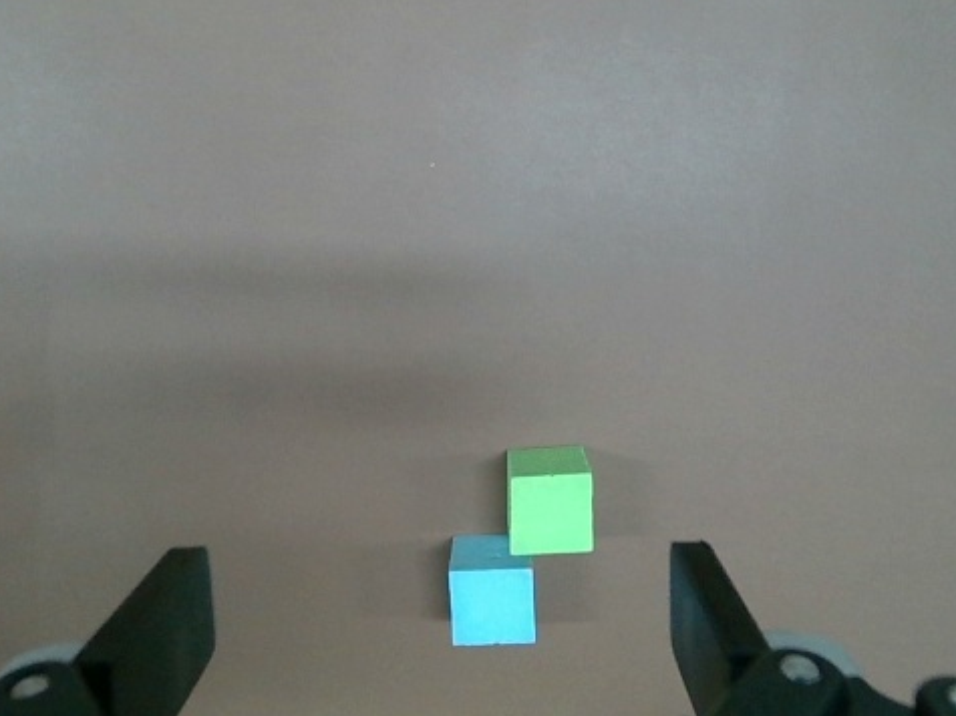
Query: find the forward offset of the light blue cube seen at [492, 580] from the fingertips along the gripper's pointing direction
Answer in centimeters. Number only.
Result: 38.0
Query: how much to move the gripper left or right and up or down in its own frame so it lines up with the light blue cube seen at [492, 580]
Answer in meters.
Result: 0.013 to the right; 0.211 down
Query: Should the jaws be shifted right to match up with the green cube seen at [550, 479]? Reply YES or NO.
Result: YES
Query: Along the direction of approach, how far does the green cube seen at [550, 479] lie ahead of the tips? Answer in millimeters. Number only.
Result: 379
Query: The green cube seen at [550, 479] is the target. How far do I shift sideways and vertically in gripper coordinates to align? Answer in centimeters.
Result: 5.5 to the right; 13.5 down
